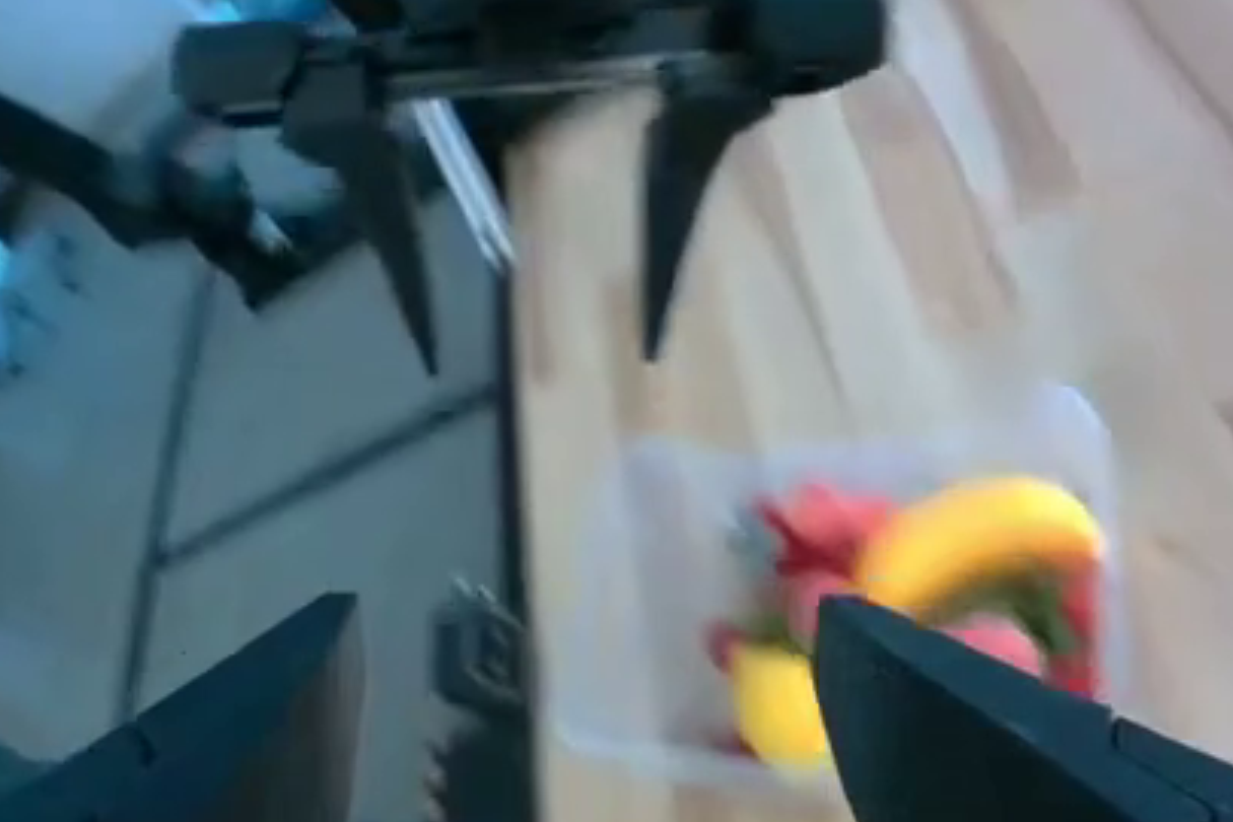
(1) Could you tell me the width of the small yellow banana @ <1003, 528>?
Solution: 3.7cm
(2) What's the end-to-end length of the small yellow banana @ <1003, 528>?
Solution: 8.7cm
